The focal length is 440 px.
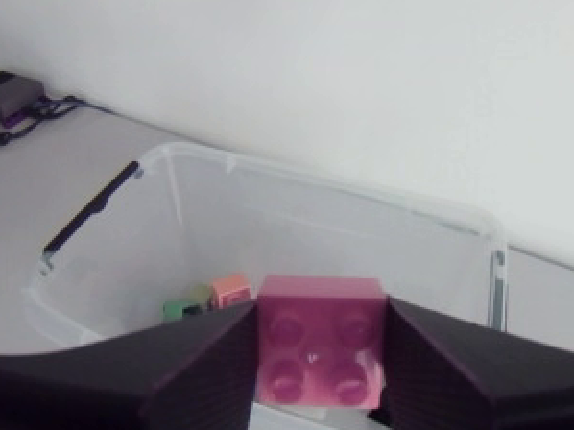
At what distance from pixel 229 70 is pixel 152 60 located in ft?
0.529

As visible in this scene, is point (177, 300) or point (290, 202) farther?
point (177, 300)

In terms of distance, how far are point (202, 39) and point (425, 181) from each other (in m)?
0.364

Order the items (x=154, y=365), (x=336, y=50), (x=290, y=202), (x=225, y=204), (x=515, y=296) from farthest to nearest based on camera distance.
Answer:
(x=336, y=50) → (x=515, y=296) → (x=225, y=204) → (x=290, y=202) → (x=154, y=365)

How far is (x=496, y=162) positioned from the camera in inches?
18.11

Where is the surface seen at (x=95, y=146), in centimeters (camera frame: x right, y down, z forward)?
(-33.2, -11.3, 69.5)

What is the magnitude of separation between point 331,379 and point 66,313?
0.799 feet

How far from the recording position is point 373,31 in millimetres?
448

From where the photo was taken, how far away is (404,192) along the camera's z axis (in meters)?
0.553

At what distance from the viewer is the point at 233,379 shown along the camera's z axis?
79 mm

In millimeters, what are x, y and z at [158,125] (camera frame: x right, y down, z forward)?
(-230, -155, 741)

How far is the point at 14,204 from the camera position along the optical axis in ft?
1.913

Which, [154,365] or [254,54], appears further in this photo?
[254,54]

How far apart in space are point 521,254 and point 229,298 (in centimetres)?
36.0

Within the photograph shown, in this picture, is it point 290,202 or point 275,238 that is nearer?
point 290,202

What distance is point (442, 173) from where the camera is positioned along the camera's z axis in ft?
1.669

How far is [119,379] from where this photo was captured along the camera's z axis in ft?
0.157

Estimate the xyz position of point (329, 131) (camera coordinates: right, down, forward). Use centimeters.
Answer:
(5.4, -10.9, 56.1)

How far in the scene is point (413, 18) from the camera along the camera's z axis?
0.414 m

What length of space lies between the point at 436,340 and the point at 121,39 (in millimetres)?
746

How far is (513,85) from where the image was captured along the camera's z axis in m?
0.398

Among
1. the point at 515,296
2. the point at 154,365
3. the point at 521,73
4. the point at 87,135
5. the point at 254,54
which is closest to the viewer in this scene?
the point at 154,365

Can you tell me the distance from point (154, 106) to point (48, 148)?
0.701ft
